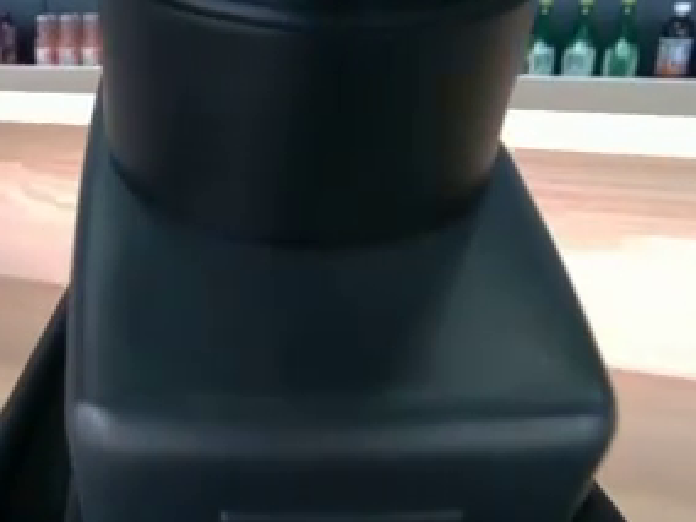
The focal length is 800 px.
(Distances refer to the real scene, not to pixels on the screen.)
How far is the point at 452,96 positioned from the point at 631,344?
0.430m

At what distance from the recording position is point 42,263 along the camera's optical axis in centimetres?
55.1

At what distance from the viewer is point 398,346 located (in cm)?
6.0

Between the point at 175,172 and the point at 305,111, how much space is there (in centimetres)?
1.2

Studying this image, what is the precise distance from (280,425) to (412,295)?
0.61 inches

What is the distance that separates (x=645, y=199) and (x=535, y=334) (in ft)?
1.292

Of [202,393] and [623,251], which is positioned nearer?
[202,393]

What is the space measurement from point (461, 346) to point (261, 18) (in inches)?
1.08

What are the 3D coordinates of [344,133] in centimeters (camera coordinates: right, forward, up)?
(0.0, 6.0, 0.9)

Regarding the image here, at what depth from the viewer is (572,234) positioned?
17.62 inches

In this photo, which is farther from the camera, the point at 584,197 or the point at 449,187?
the point at 584,197

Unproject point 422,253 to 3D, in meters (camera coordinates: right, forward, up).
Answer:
(0.006, 0.067, 0.000)

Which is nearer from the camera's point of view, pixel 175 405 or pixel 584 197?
pixel 175 405

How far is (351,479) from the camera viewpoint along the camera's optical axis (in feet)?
0.186

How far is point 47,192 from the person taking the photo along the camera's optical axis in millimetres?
527

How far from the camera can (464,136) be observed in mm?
65

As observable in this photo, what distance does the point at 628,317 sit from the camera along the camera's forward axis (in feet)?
1.502

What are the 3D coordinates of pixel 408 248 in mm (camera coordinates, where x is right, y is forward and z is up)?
(5, 67, 1)

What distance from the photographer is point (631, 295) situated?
1.485 ft

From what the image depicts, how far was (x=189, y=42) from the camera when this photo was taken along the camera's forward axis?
5.7 cm
